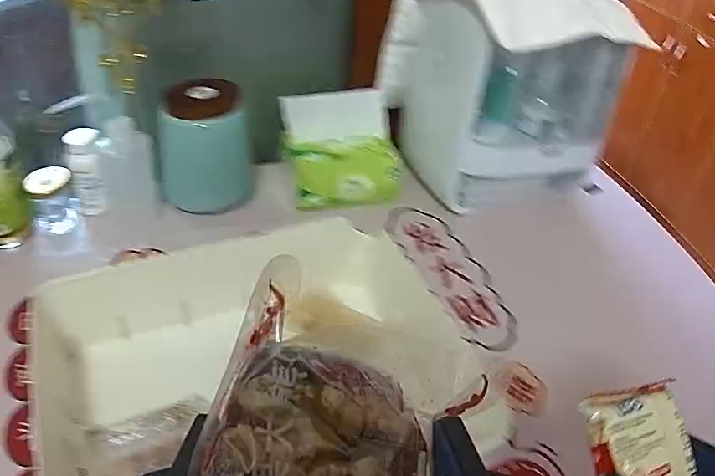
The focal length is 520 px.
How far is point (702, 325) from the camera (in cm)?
53.1
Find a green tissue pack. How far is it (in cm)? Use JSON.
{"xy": [341, 164], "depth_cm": 58.2}
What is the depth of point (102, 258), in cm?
53.5
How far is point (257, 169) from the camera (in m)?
0.665
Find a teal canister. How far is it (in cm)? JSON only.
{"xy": [207, 151], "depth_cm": 53.5}
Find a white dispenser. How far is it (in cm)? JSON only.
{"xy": [508, 93], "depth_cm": 52.0}
